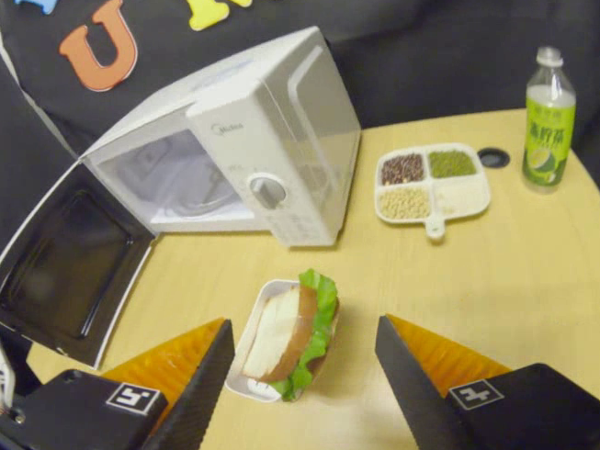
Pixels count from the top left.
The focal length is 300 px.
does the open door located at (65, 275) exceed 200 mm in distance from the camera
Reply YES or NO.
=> YES
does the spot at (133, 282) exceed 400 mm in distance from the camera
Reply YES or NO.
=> YES
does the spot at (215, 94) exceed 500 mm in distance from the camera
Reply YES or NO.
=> NO
